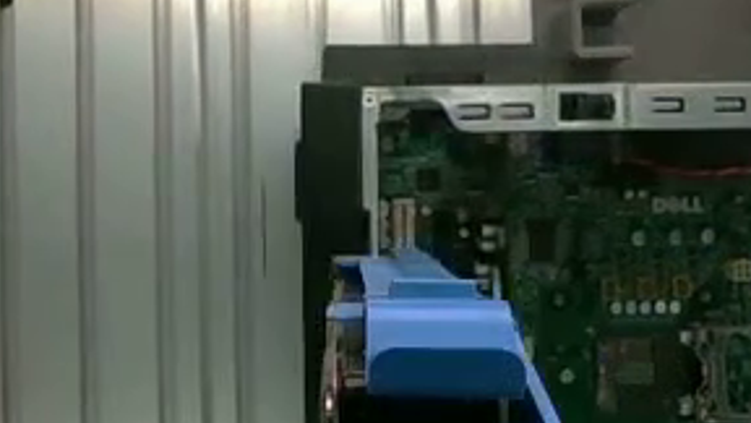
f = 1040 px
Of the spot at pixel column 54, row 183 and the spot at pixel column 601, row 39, the spot at pixel column 601, row 39 is higher.
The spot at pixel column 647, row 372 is 2.0 cm above the tabletop.
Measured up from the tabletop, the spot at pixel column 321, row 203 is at 17.6 cm.
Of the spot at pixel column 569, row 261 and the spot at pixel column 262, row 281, the spot at pixel column 569, row 261 is higher.
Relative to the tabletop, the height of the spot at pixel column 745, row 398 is 2.2 cm.
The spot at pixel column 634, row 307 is 2.4 cm above the tabletop.
